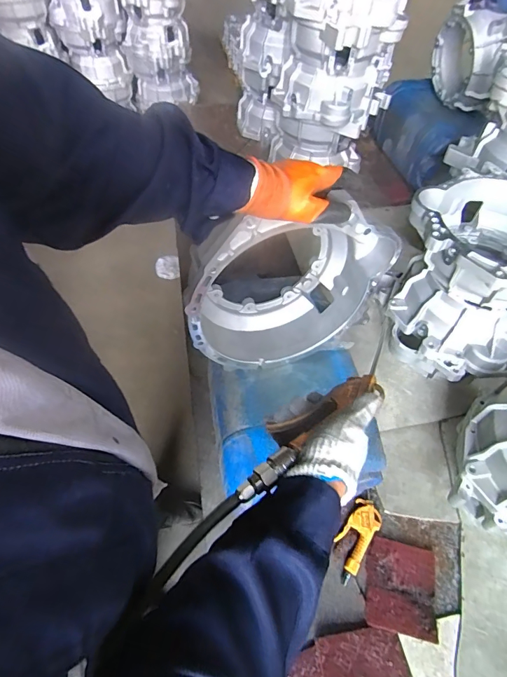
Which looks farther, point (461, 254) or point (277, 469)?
point (461, 254)

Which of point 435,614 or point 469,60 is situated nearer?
point 435,614

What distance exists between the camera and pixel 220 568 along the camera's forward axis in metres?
0.280

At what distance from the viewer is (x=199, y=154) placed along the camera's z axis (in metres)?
0.377

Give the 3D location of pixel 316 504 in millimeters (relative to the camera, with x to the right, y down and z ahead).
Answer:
(50, 132, 315)

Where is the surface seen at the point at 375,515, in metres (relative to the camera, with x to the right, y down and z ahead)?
(0.252, 0.364, 0.814)

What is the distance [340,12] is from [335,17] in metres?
0.017

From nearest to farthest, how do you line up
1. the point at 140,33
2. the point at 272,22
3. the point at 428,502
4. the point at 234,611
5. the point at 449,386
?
1. the point at 234,611
2. the point at 428,502
3. the point at 449,386
4. the point at 272,22
5. the point at 140,33

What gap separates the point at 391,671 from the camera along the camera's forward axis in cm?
67.4

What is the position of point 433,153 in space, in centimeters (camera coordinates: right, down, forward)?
(59.9, -61.6, 132.0)

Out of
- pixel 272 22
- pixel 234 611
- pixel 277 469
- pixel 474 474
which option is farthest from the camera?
pixel 272 22

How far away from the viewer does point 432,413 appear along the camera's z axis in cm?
96.2

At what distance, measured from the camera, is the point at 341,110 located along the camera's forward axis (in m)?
1.189

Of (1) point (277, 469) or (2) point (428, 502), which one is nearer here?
(1) point (277, 469)

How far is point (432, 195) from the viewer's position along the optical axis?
84.8 cm

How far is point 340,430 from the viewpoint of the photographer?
361mm

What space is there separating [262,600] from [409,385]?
83.2 centimetres

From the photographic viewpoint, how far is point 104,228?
0.371 meters

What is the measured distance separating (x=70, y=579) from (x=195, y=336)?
0.457m

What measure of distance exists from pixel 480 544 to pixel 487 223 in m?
0.703

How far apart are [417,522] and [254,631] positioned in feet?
2.267

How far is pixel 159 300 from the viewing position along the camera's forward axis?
5.169 feet

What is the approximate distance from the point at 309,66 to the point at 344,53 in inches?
4.26
